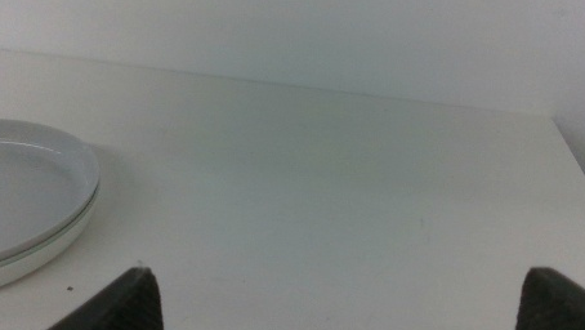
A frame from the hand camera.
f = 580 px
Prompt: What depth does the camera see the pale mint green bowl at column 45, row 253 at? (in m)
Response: 0.359 metres

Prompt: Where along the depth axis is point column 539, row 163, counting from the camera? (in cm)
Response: 53.8 centimetres

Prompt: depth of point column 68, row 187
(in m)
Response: 0.422 metres

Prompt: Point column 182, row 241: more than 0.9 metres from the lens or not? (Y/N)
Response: N

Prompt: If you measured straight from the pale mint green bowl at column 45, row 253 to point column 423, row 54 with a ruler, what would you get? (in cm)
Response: 42.5 centimetres

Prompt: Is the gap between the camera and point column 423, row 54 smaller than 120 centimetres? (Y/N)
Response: Y

